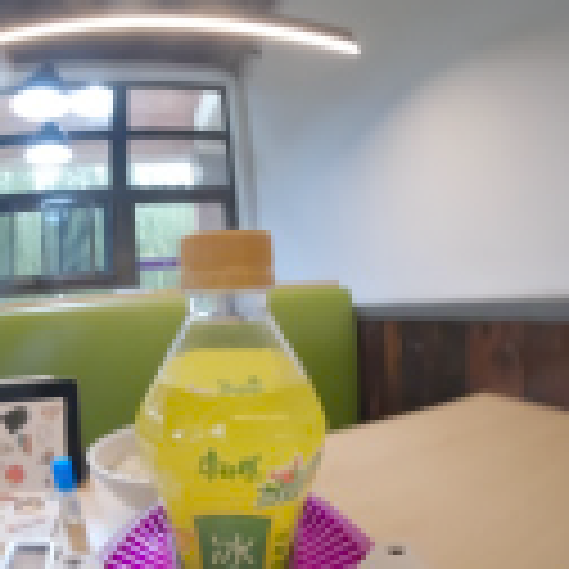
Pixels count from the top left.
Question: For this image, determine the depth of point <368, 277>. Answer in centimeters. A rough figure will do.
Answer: That's 179 cm.

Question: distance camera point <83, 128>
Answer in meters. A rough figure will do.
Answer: The camera is 2.75 m from point <83, 128>.

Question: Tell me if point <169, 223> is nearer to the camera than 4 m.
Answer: Yes.

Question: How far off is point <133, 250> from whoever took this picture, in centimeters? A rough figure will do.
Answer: Somewhere near 286 cm.

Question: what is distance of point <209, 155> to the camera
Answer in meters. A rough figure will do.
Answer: 3.22 m or so.

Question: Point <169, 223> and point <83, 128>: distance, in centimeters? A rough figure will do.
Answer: The distance is about 111 cm.

